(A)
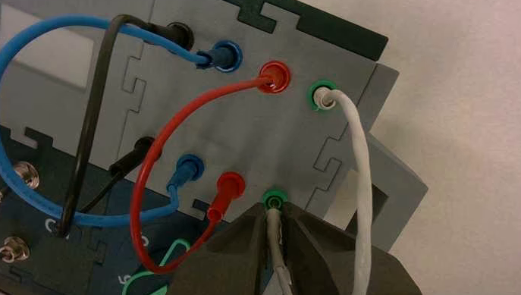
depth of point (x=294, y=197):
15.6 cm
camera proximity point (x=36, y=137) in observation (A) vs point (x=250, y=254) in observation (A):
point (x=250, y=254) in observation (A)
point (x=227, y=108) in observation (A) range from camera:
14.8 cm
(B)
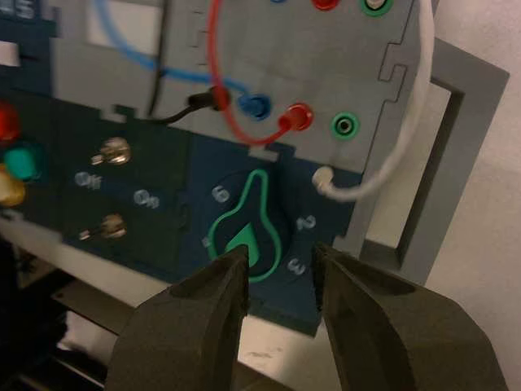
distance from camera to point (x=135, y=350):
6.9 cm
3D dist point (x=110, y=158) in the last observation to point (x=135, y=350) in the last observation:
17.6 cm
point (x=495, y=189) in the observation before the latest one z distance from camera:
21.9 cm
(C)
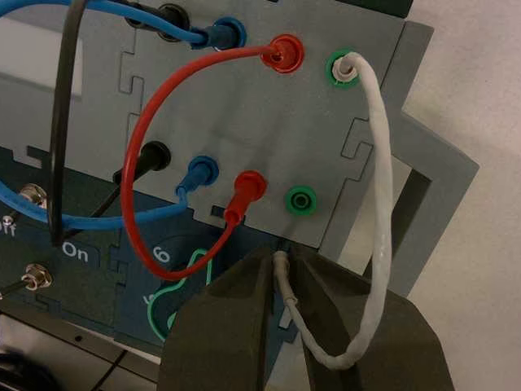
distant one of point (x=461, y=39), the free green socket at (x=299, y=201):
point (x=461, y=39)
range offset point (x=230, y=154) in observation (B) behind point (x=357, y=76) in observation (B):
3.2 cm
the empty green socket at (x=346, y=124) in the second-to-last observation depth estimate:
17.2 cm
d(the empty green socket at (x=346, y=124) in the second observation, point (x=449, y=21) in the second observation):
11.1 cm
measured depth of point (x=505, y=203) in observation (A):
22.1 cm
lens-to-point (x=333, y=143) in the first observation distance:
14.6 cm
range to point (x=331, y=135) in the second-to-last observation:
17.5 cm
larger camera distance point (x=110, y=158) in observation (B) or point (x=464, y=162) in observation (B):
point (x=110, y=158) in observation (B)
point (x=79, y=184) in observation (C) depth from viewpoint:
17.4 cm
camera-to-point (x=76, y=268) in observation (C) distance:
19.7 cm
